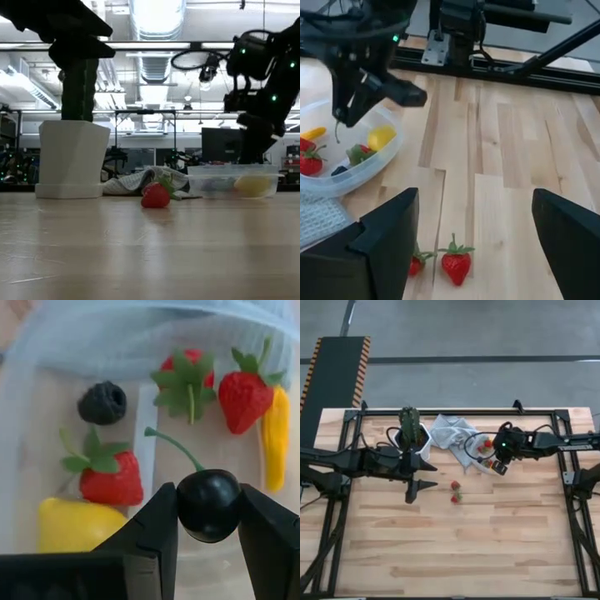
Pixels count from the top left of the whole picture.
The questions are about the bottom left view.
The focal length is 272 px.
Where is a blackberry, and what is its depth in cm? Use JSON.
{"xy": [102, 402], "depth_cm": 14.0}
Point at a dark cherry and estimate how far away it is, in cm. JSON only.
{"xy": [208, 504], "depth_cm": 9.1}
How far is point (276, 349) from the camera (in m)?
0.161
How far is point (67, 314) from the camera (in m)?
0.161
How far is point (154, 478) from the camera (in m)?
0.160
